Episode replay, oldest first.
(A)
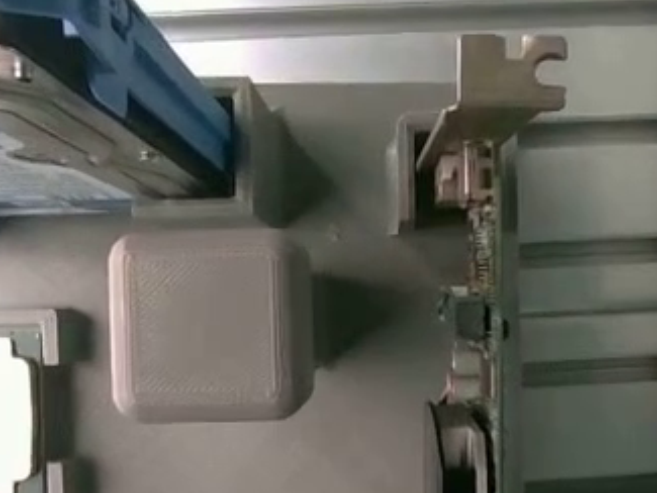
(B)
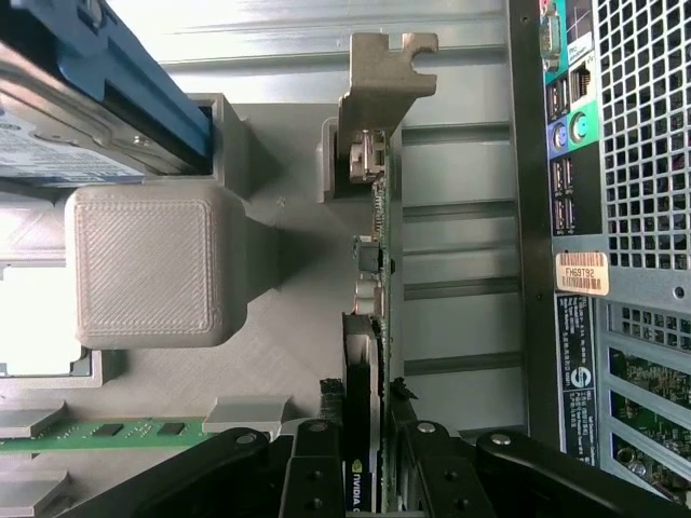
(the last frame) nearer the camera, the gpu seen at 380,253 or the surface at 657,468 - the gpu seen at 380,253
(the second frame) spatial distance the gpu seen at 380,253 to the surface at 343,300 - 8 centimetres
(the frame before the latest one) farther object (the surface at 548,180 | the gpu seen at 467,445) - the surface at 548,180
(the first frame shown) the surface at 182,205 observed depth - 23 centimetres
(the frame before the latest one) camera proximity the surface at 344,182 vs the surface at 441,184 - the surface at 441,184
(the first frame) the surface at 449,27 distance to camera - 27 centimetres
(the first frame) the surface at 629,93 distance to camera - 26 centimetres
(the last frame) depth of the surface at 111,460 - 21 centimetres
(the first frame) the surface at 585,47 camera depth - 26 centimetres
